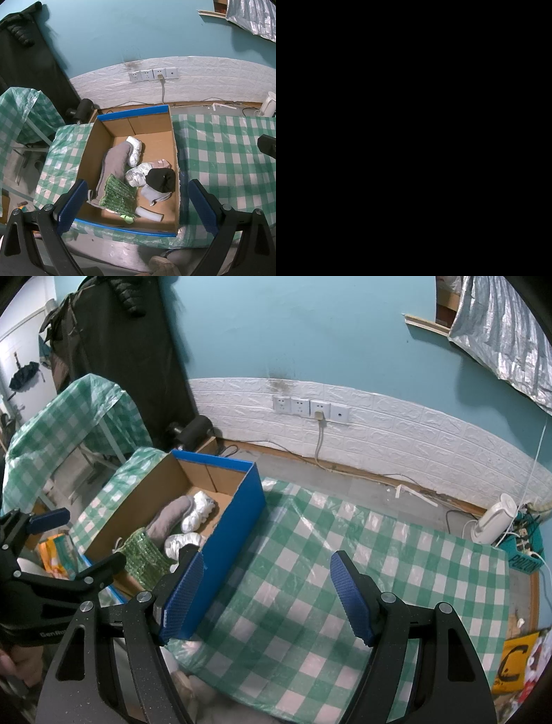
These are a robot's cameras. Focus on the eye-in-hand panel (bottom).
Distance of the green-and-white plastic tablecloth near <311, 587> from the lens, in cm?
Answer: Its depth is about 33.1 cm.
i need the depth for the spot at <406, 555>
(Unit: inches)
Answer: Around 13.4 in.
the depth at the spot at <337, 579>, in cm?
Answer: It's about 10.8 cm away.
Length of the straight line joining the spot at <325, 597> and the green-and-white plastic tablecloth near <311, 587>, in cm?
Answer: roughly 2.9 cm
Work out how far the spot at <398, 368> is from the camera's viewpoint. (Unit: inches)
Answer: It's about 21.4 in away.
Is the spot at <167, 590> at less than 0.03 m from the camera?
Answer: No
